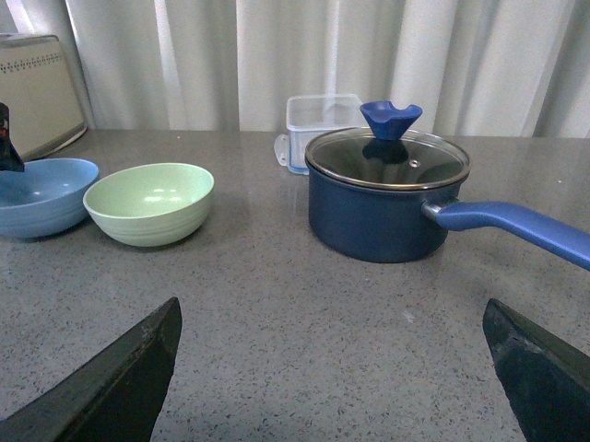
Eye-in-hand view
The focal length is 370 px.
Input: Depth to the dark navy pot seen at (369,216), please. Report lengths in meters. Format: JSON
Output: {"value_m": 0.344}
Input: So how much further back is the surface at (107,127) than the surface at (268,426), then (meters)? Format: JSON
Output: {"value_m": 0.555}
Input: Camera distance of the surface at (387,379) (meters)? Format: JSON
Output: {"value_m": 0.258}
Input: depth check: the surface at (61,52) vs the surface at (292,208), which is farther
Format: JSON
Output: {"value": "surface at (61,52)"}
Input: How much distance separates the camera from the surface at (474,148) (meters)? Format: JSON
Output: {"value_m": 0.666}
